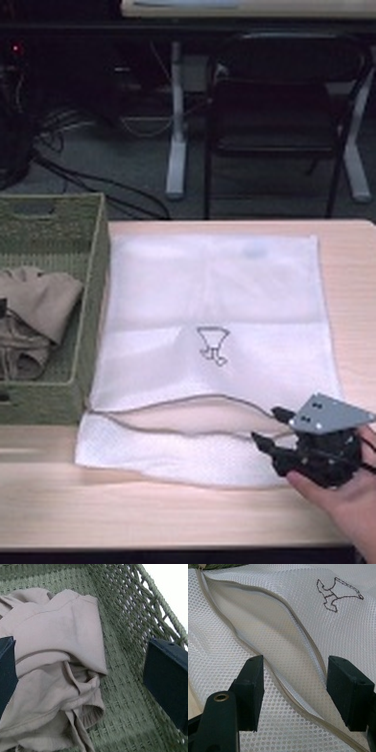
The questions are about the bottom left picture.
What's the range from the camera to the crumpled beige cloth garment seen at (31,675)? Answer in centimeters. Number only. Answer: 15.9
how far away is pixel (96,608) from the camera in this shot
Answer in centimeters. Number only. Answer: 29.1
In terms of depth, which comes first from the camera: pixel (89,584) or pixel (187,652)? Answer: pixel (187,652)
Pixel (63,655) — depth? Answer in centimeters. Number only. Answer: 17.9
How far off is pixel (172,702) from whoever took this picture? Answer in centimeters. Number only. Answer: 9.2
